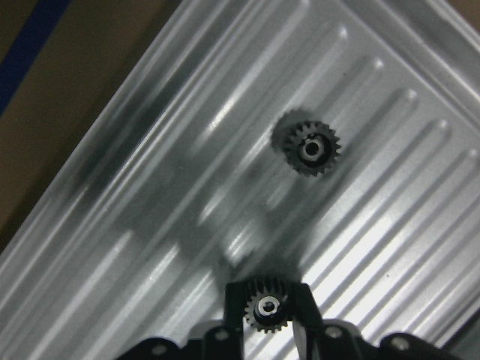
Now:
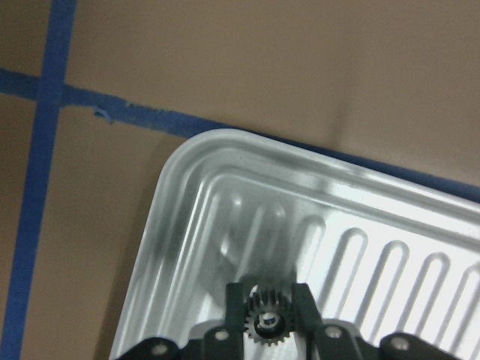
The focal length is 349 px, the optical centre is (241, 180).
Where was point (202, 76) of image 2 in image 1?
out of view
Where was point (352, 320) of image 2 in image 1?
[383, 200]
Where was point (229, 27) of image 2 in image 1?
out of view
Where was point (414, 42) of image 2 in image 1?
out of view
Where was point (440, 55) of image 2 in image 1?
out of view
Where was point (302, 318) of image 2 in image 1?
on the gripper
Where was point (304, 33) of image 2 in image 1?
out of view
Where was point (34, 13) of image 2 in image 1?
out of view
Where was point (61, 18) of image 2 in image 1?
out of view
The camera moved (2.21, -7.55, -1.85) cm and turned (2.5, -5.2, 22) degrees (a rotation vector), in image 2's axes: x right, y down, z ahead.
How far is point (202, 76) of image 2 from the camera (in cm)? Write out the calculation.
Same point in image 1: out of view, so can't triangulate
Estimated depth ≈ 14.6 cm
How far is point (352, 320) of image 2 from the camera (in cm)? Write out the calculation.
Same point in image 1: (383, 200)
Lens distortion: small
With the camera's turn undone = (383, 200) rotated by (-2.5, 5.2, -22) degrees = (421, 153)
Shift in y = 153 - 320 = -167 px
Pixels from centre = 153 - 180 = -27 px
Depth = (focal length · move down - pixels from centre · move ahead) / shift = (349 · (-7.55) - (-27) · (-1.85)) / (-167) = (-2634.95 - 49.95) / (-167) = -2684.9 / (-167) = 16.1 cm
